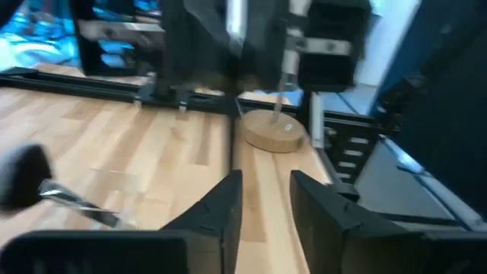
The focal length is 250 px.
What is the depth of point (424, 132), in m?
2.27
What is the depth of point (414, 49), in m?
2.42
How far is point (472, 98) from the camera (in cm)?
185.9
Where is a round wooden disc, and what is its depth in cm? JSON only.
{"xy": [274, 135], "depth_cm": 52.6}
